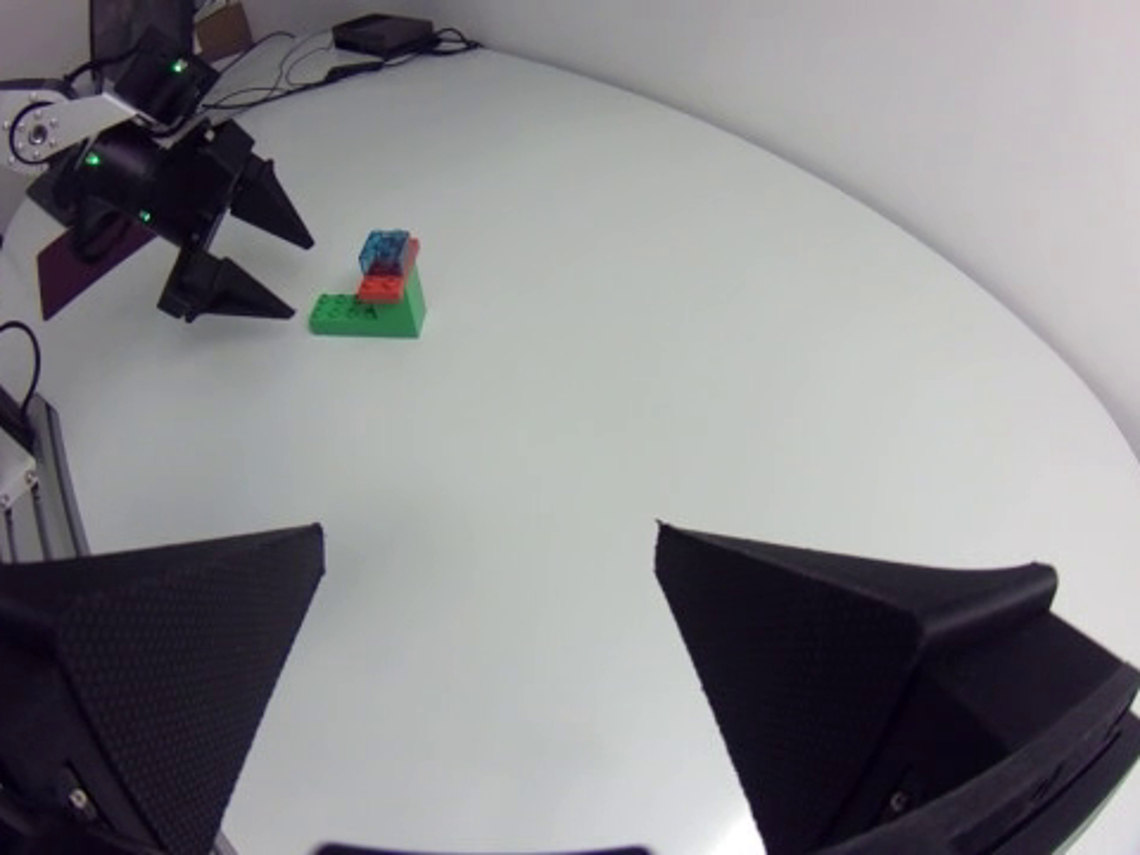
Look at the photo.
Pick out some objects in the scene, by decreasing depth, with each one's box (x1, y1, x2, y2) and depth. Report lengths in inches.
1. cardboard box: [195, 2, 254, 62]; 62.5 in
2. green toy brick: [309, 266, 425, 337]; 17.0 in
3. blue toy brick: [359, 230, 411, 276]; 15.1 in

